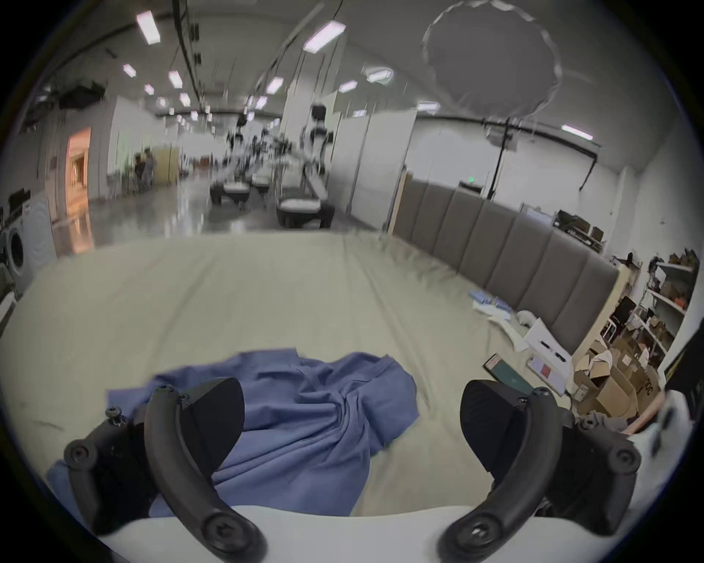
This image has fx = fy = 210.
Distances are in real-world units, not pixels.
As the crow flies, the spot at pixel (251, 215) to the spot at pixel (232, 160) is 119.1 cm.
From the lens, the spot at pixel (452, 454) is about 21.1 cm away.
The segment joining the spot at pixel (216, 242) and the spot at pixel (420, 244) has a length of 95.1 cm.
